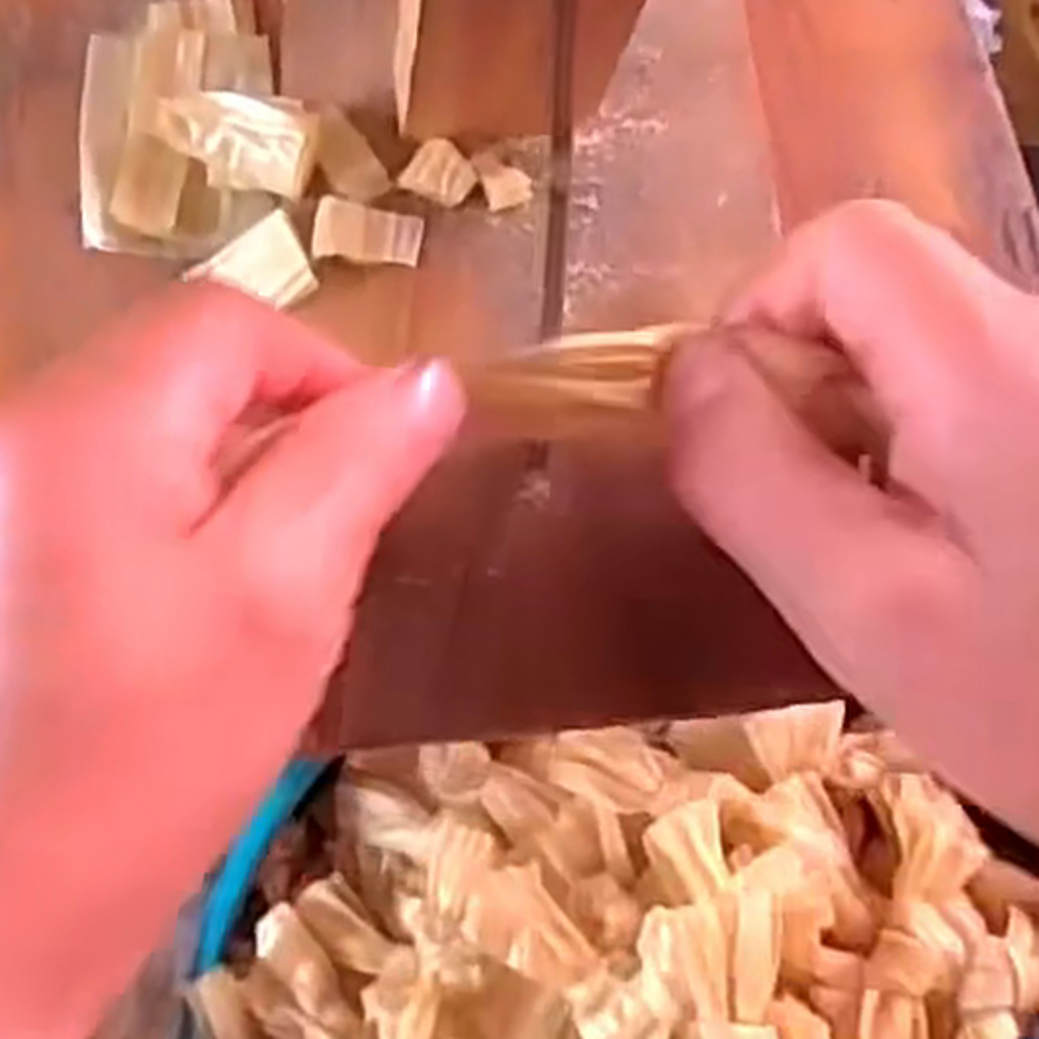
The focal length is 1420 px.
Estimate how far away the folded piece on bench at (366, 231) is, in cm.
28.6
